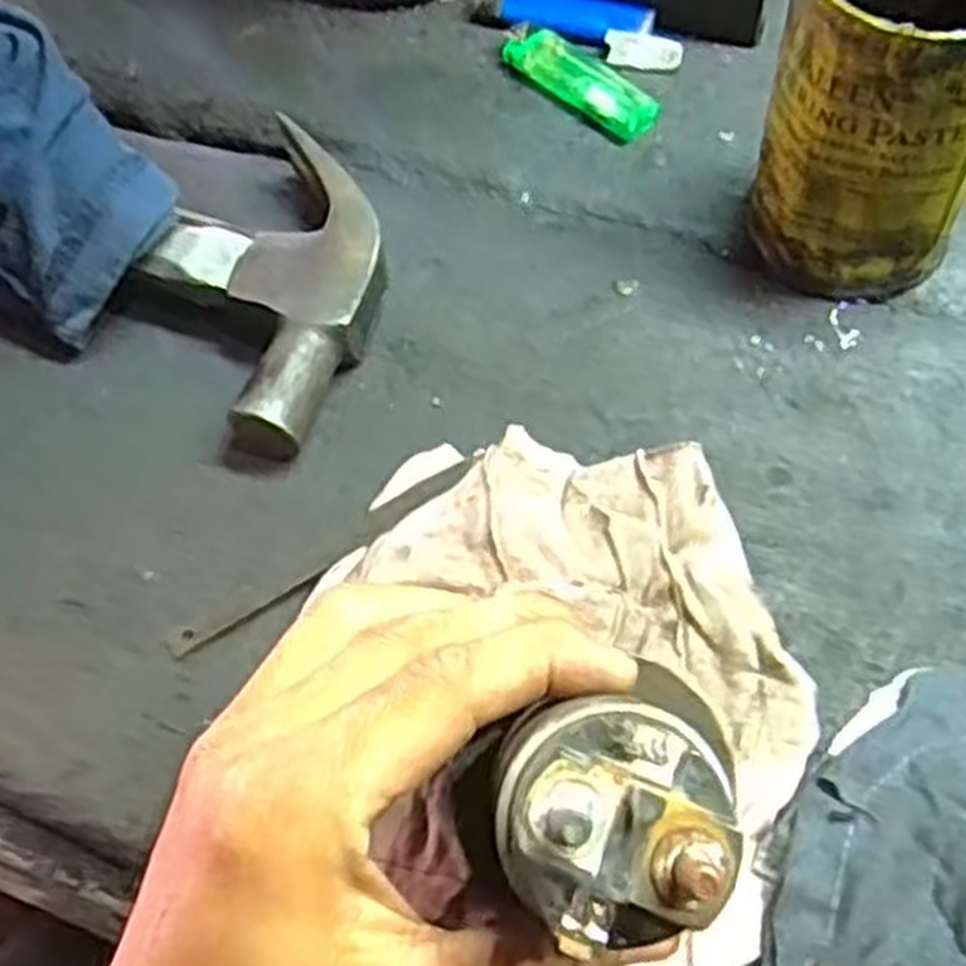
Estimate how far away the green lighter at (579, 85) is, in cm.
46.4
